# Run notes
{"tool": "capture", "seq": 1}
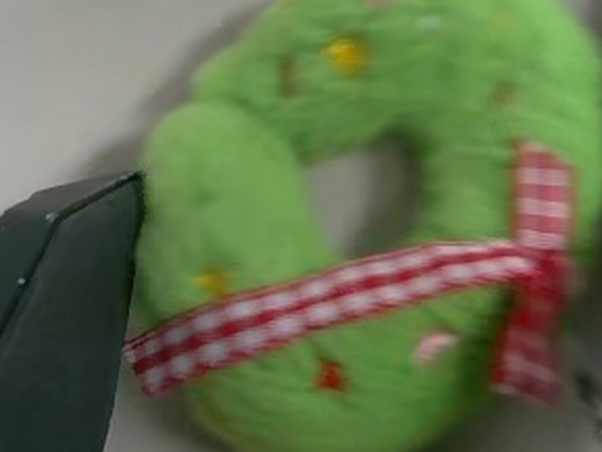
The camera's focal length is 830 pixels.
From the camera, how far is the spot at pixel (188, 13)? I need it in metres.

0.122

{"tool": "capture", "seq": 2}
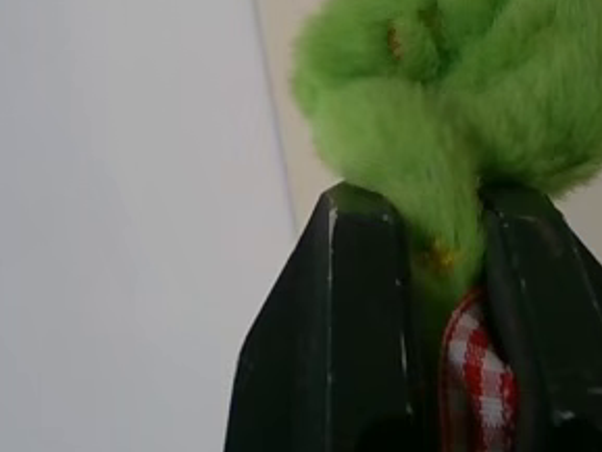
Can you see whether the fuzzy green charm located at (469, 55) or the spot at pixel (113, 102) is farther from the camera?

spot at pixel (113, 102)

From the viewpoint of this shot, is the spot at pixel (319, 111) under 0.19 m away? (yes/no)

yes

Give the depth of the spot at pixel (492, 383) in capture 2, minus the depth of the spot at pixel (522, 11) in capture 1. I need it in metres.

-0.033

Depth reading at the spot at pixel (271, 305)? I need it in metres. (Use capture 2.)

0.074

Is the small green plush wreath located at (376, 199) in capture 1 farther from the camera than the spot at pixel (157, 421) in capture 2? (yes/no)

no

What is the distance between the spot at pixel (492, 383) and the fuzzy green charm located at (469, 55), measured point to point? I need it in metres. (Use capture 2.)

0.043

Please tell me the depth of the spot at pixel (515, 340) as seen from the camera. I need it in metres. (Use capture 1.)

0.098

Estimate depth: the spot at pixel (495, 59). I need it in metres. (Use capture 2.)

0.096

